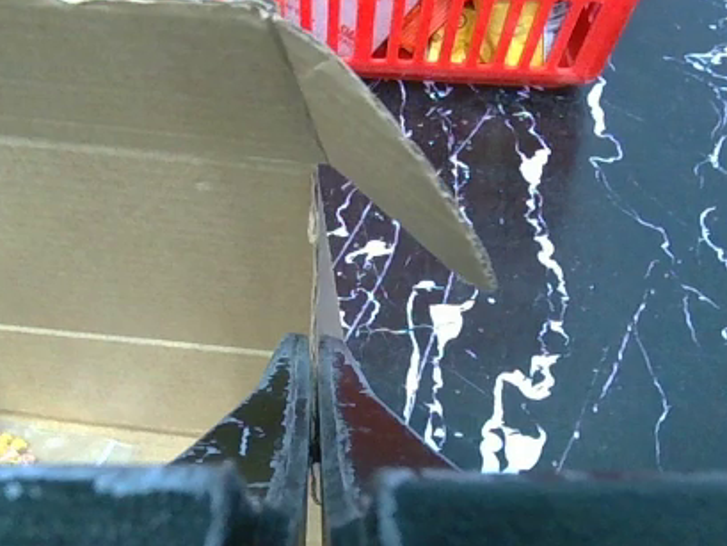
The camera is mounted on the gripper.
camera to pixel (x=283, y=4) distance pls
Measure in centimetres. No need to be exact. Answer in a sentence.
It's about 35 cm away.
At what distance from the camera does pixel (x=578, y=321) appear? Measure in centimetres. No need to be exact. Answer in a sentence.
It's about 30 cm away.
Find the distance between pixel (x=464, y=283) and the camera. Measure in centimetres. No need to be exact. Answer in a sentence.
I'd say 31 cm.
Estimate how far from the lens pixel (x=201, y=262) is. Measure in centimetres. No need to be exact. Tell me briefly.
About 17 cm from the camera.
